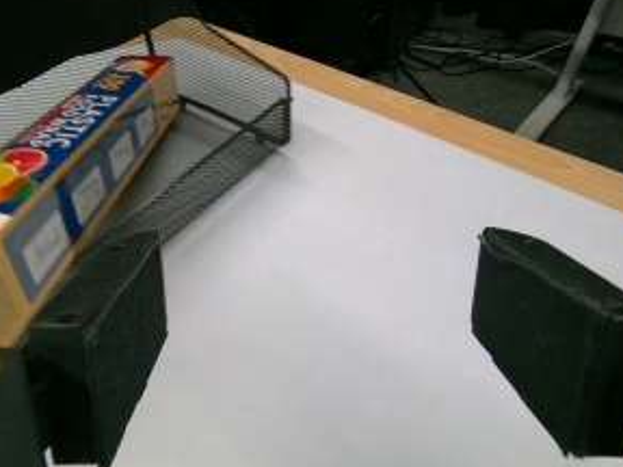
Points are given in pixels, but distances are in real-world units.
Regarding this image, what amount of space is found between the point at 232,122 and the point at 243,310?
0.651ft

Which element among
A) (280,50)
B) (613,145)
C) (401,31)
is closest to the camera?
(280,50)

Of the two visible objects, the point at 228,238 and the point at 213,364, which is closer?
the point at 213,364

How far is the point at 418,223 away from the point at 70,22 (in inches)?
16.37

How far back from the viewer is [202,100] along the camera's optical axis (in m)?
0.46

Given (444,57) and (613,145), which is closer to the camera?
(613,145)

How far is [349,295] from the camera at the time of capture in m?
0.33

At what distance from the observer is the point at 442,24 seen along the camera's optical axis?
215.0 cm

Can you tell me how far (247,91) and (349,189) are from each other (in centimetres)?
12.5

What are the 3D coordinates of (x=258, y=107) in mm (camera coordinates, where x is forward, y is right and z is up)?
(412, -47, 112)

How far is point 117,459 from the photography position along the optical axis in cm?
25.3

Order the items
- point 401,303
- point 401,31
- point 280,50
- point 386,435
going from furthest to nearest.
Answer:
point 401,31 → point 280,50 → point 401,303 → point 386,435

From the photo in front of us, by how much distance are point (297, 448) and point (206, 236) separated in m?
0.17

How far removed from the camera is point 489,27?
82.66 inches

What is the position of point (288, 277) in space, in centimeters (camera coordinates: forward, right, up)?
(33.8, -1.7, -3.2)

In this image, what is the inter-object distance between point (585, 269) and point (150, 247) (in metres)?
0.08

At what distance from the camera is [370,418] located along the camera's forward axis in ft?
0.90

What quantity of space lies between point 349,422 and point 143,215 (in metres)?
0.19

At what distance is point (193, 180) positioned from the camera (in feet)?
1.13

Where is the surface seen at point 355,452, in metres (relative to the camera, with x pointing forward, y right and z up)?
(0.262, 0.024, -0.121)

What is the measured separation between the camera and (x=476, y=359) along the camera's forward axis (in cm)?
30.1

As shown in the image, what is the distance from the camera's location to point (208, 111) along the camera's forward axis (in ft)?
1.47

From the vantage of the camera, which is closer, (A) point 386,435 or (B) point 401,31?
(A) point 386,435
